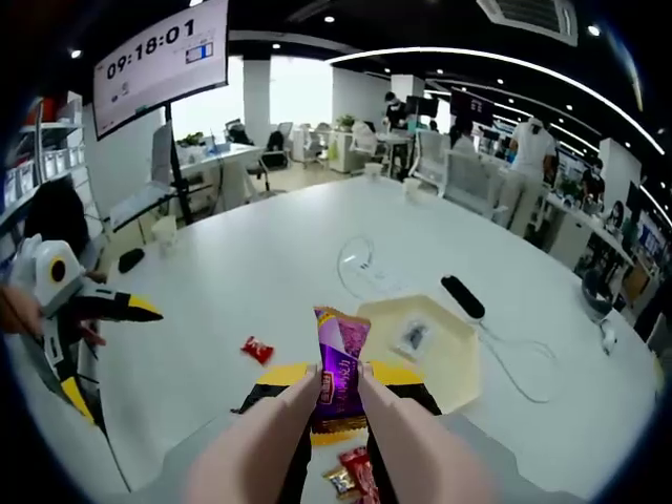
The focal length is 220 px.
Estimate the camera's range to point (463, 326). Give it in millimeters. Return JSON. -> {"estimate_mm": 304}
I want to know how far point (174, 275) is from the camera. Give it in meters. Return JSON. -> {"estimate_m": 0.40}
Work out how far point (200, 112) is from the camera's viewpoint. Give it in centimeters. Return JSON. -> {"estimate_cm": 298}
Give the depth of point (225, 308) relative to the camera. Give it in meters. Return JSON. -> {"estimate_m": 0.35}
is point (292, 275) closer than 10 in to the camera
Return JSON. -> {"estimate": false}
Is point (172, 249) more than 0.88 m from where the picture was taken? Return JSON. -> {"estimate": false}
